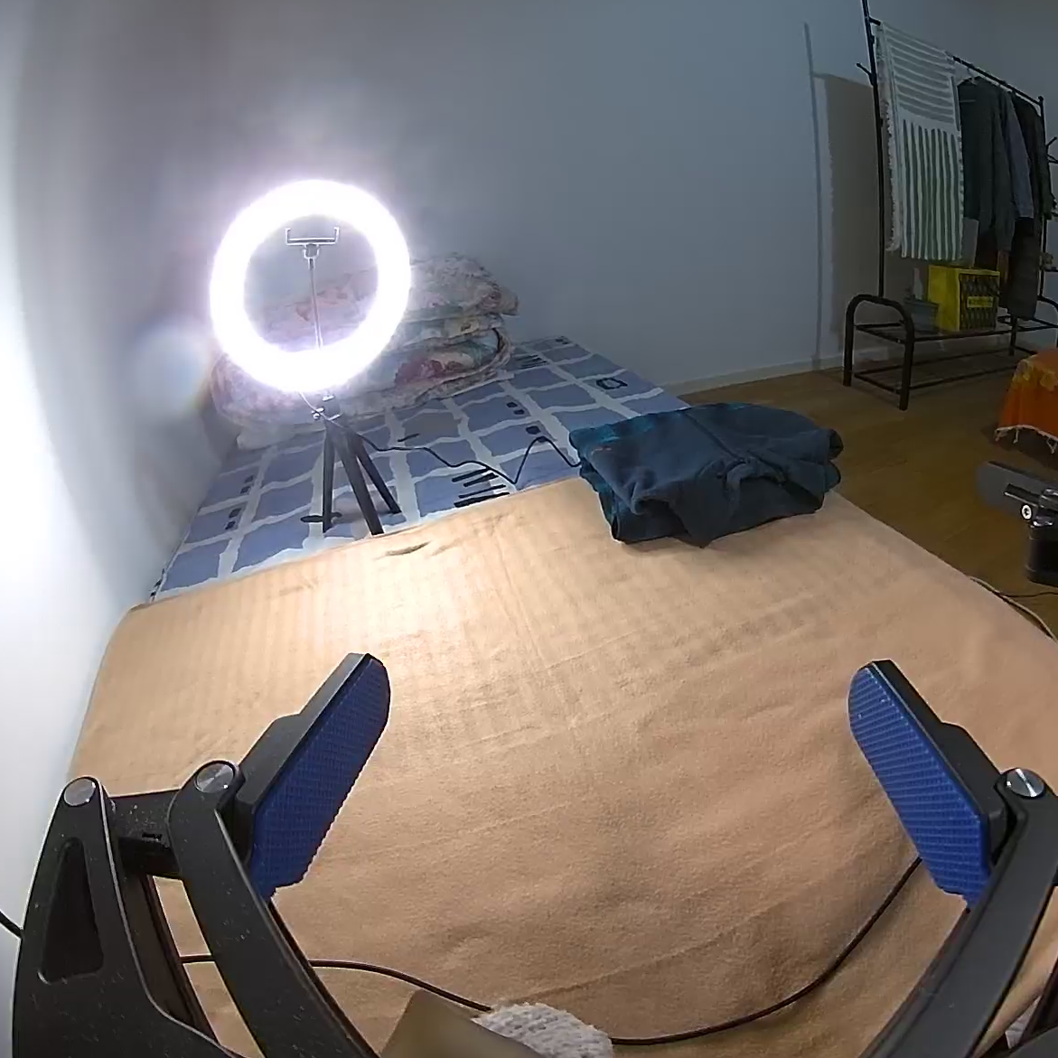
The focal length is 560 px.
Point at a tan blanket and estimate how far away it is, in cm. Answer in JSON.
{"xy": [576, 746], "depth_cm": 39.8}
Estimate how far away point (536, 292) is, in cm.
175.8
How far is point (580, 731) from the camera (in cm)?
41.2
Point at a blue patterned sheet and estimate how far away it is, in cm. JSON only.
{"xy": [468, 421], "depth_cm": 112.9}
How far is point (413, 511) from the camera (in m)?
0.798
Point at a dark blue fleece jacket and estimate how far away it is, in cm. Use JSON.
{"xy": [707, 471], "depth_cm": 63.2}
